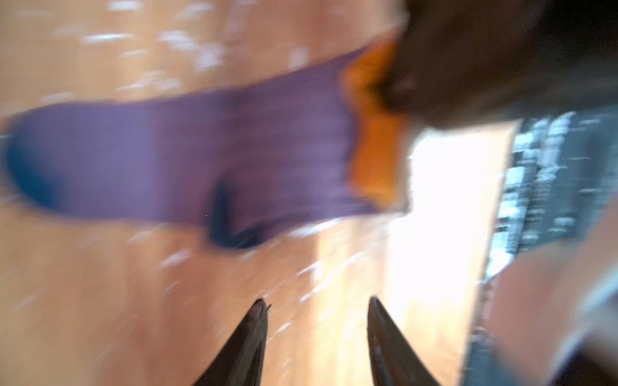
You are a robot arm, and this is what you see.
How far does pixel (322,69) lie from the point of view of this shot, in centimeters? Close to 13.7cm.
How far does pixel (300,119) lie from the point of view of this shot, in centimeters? 14.2cm.
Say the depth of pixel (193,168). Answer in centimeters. It's roughly 15.4cm from the lens.
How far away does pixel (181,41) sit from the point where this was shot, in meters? About 0.141m from the camera.
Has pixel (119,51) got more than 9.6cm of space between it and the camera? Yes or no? Yes
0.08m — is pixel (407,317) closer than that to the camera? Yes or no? No
